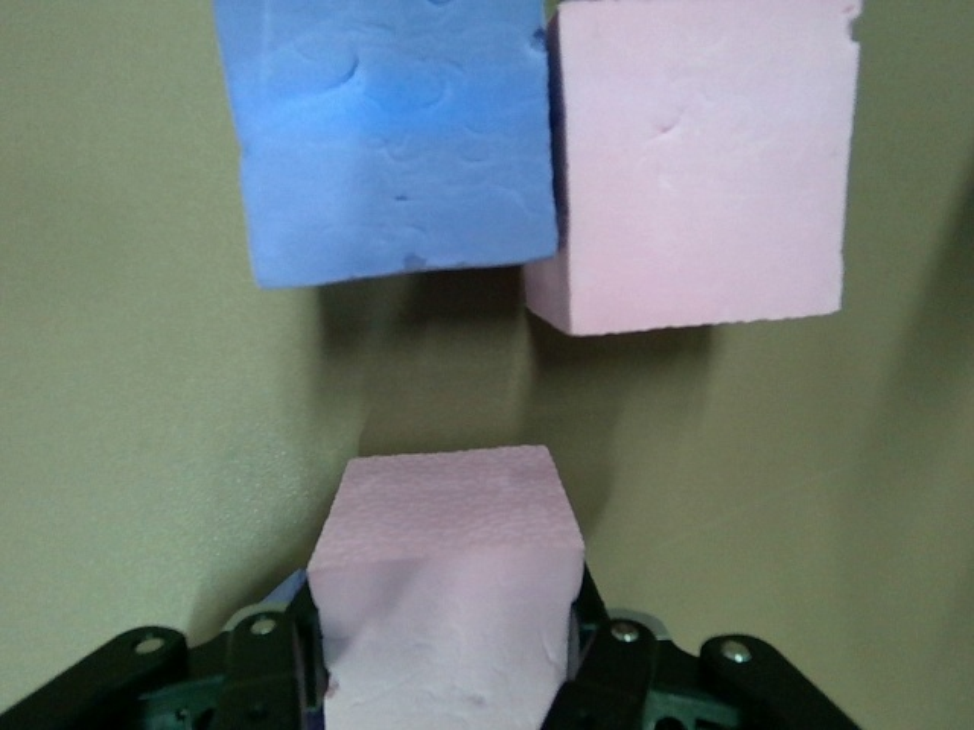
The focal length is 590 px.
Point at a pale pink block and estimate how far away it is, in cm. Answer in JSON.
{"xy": [708, 130], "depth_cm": 11.5}
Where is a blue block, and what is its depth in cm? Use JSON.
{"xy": [390, 117], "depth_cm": 11.0}
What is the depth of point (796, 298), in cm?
12.3
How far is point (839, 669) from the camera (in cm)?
21.7
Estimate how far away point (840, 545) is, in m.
0.207
